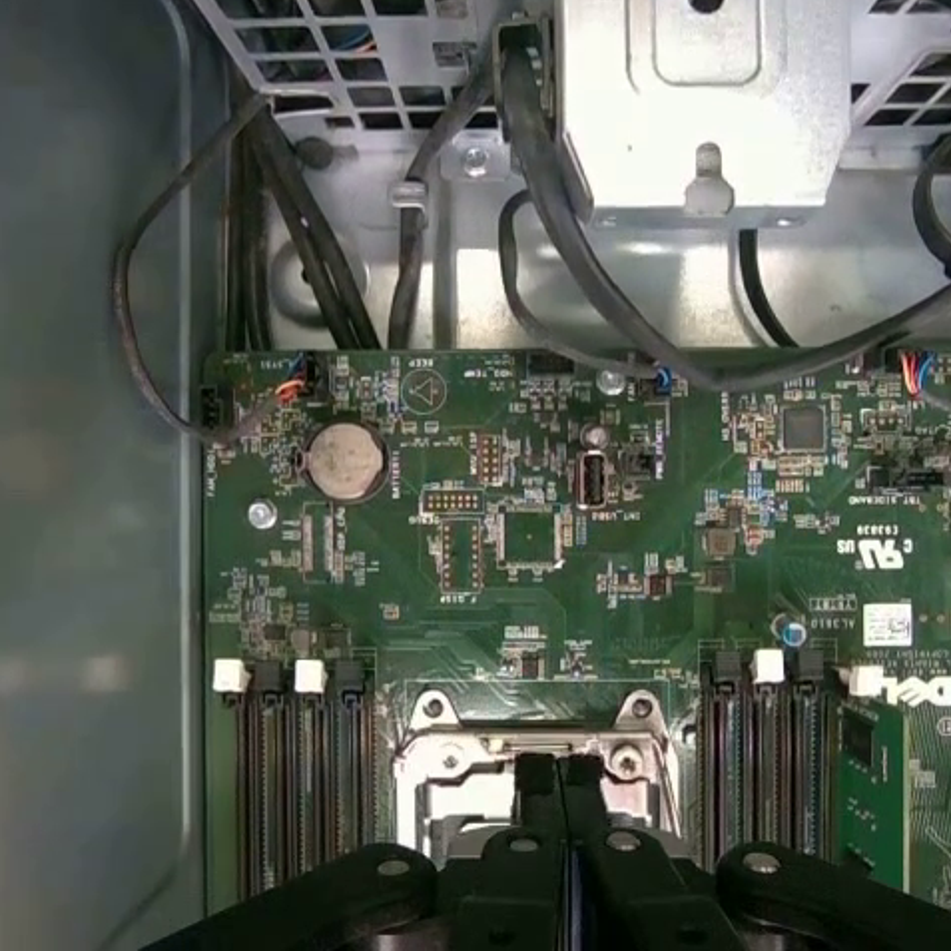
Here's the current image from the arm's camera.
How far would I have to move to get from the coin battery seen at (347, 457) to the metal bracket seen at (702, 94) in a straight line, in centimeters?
around 12.2 cm
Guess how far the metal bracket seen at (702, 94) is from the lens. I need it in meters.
around 0.131 m
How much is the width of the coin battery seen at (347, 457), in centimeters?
around 2.2 cm
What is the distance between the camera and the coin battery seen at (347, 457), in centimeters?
around 20.8 cm
